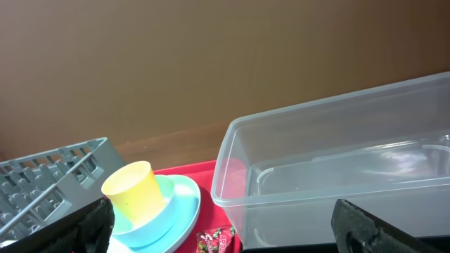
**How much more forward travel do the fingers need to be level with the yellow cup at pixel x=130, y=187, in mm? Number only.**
178

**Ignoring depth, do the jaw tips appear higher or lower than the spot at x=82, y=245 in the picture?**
higher

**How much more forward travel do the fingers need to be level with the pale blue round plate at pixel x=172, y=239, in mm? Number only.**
144

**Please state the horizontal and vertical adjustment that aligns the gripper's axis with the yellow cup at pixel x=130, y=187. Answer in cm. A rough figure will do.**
left: 13 / down: 14

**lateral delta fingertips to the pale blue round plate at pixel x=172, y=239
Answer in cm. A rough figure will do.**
left: 7

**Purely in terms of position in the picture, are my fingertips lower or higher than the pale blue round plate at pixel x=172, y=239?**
higher

